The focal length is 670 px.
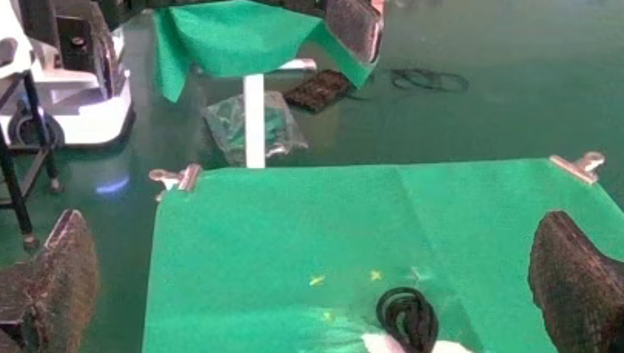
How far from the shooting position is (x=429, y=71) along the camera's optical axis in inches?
121.38

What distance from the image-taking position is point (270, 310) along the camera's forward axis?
0.711m

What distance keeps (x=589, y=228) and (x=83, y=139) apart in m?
1.907

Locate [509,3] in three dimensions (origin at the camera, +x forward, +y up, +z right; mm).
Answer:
(3794, 950, 1078)

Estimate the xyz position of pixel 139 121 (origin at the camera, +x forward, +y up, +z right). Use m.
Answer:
(2.576, 0.215, -0.673)

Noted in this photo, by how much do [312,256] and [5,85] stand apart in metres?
1.130

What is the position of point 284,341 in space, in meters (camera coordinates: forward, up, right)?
(0.675, -0.166, -0.029)

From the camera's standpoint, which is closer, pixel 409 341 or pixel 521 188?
pixel 409 341

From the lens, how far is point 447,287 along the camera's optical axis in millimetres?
749

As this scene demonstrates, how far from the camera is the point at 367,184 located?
0.918 m

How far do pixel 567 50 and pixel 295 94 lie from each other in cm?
139.1

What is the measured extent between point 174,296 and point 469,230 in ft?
1.208

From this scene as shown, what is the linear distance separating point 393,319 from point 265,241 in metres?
0.192

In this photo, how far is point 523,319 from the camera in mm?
713

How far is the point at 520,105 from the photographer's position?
2.832m

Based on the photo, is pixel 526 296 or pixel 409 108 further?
pixel 409 108

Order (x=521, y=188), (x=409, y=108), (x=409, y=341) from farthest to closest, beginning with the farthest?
1. (x=409, y=108)
2. (x=521, y=188)
3. (x=409, y=341)

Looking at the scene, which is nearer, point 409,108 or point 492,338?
point 492,338

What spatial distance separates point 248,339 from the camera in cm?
67.3

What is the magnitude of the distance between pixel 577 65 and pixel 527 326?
271.7 centimetres

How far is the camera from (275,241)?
2.655ft

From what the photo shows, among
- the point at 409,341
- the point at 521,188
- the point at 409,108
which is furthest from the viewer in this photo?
the point at 409,108

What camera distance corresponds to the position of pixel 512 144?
2.590 metres
